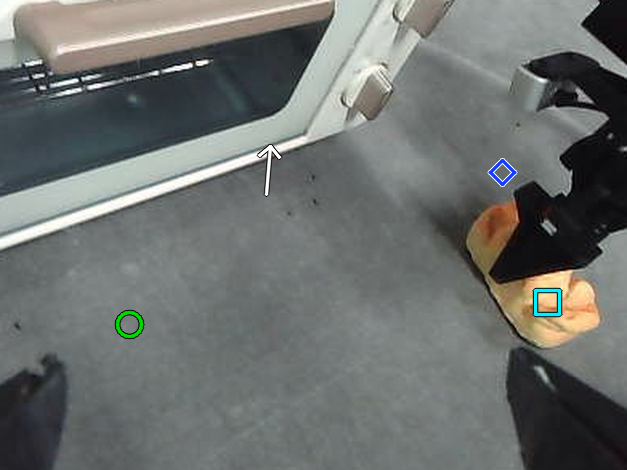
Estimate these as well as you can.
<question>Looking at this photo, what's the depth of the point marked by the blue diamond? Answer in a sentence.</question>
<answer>The distance from the camera to the point marked by the blue diamond comes out to 61.3 centimeters.</answer>
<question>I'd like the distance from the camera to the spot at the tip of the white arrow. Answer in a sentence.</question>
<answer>Looking through the camera, the spot at the tip of the white arrow is about 48.1 centimeters away.</answer>
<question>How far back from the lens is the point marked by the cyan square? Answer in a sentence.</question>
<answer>The point marked by the cyan square sits 48.7 centimeters from the camera.</answer>
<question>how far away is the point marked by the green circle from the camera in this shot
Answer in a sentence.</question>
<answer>From the viewpoint of this photo, the point marked by the green circle is 40.5 centimeters away.</answer>
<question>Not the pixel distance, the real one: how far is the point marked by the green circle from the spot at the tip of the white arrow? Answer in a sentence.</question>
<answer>Going straight from the point marked by the green circle to the spot at the tip of the white arrow covers 15.2 centimeters.</answer>
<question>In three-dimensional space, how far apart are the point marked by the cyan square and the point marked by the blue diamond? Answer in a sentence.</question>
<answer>Measured point to point, the point marked by the cyan square and the point marked by the blue diamond are 15.9 centimeters apart.</answer>
